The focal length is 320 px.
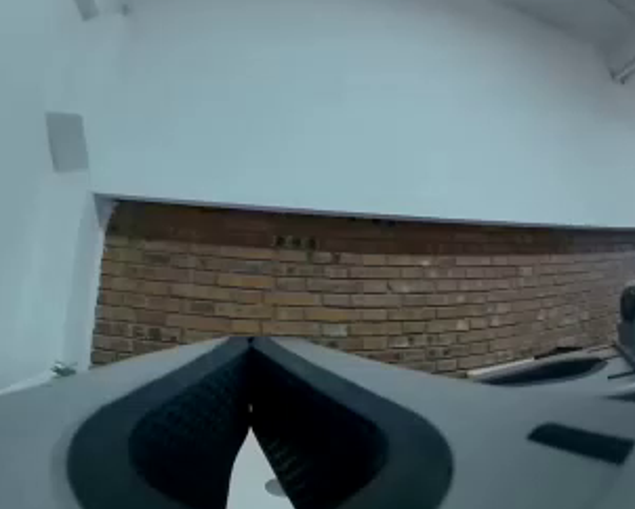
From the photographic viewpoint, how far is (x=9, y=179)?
2.070ft

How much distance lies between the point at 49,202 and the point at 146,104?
545 mm

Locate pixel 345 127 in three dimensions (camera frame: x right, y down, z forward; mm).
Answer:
(135, -531, 1286)

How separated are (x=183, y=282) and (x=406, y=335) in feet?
3.167

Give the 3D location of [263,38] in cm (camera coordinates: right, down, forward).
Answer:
(-21.1, -97.8, 121.8)

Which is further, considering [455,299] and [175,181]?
[455,299]

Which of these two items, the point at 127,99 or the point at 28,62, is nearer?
the point at 28,62

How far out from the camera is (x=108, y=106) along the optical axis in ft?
3.136

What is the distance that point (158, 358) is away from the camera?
0.092 meters

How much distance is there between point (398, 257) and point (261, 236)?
61.7 centimetres

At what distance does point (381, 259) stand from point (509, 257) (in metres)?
0.772

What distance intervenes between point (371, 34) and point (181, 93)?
1.019 metres

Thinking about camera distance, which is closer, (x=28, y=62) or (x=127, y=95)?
(x=28, y=62)

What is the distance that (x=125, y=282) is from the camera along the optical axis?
110.6 cm

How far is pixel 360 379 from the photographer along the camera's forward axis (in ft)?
0.299

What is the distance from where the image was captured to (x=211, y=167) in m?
1.103

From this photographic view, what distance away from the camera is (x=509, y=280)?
1.636m

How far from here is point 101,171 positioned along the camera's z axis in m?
0.969

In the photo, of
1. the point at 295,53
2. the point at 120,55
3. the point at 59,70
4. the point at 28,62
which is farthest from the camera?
the point at 295,53

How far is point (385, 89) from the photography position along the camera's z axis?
1.374m

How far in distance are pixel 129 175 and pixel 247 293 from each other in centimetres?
64.7

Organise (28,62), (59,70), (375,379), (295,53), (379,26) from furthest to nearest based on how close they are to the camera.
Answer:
(379,26), (295,53), (59,70), (28,62), (375,379)

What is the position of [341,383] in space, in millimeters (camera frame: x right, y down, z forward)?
(7, 35, 89)
